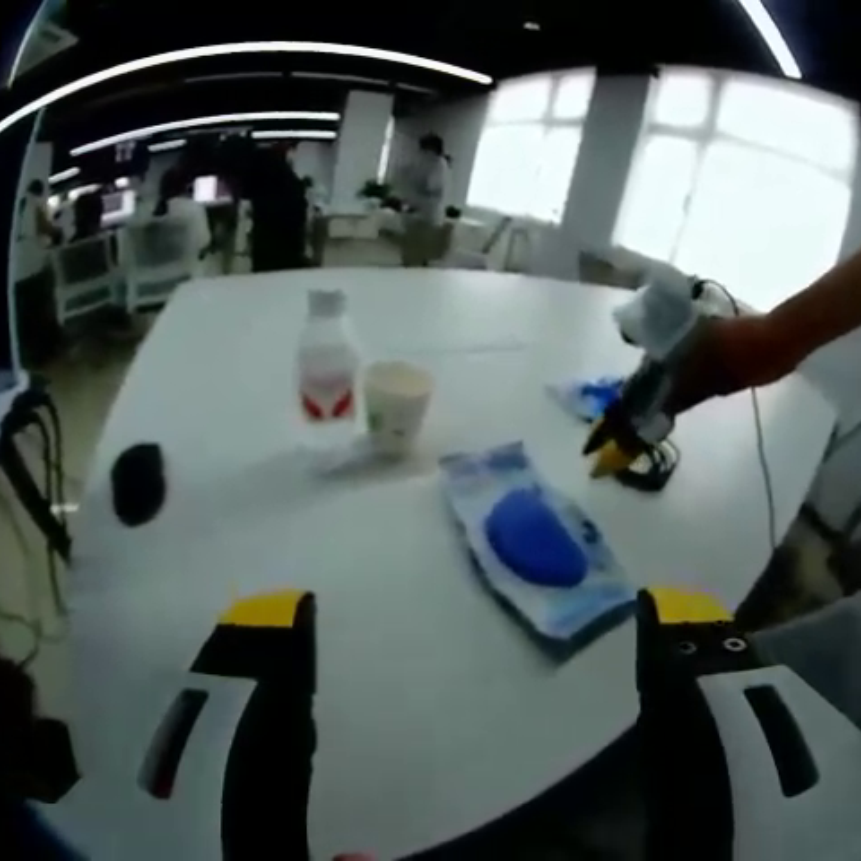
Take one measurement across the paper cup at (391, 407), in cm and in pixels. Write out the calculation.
Actual size ≈ 9.6 cm
Edges: (379, 453), (403, 363)
Size in pixels = sqrt((403 - 379)^2 + (453 - 363)^2) = 93 px
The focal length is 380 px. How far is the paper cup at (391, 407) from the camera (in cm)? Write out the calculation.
Depth = focal length * actual size / size in pixels = 380 * 9.6 / 93 = 39.2 cm
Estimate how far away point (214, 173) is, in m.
1.95
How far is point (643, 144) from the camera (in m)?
2.20
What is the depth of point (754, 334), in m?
0.26
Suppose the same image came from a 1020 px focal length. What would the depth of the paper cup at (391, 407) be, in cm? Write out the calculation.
Depth = focal length * actual size / size in pixels = 1020 * 9.6 / 93 = 105.3 cm
